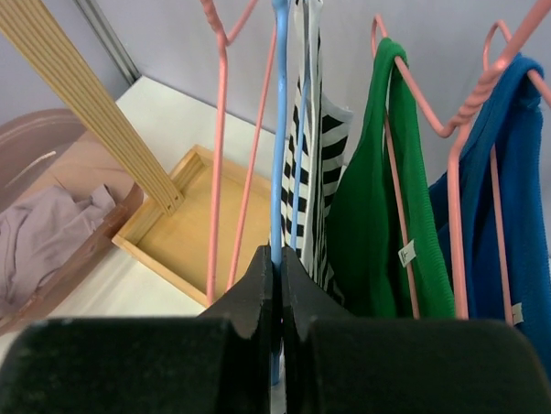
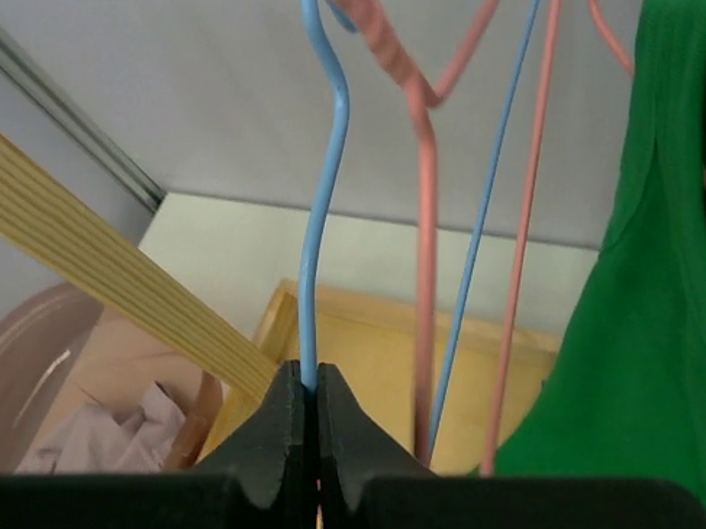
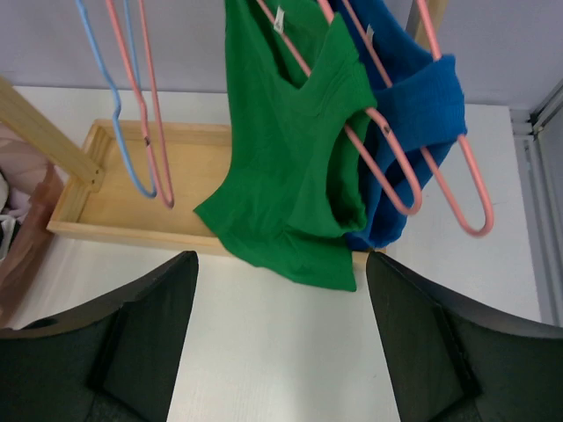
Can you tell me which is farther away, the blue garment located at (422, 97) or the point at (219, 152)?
The point at (219, 152).
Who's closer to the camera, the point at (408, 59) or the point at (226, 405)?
The point at (408, 59) is in front.
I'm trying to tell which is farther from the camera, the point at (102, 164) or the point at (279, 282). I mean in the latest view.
The point at (102, 164), by depth.
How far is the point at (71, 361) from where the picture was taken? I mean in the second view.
Roughly 0.750 m.
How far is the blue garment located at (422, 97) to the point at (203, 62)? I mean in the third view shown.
Roughly 0.584 m.
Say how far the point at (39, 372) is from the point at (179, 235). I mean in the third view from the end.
About 0.653 m apart.
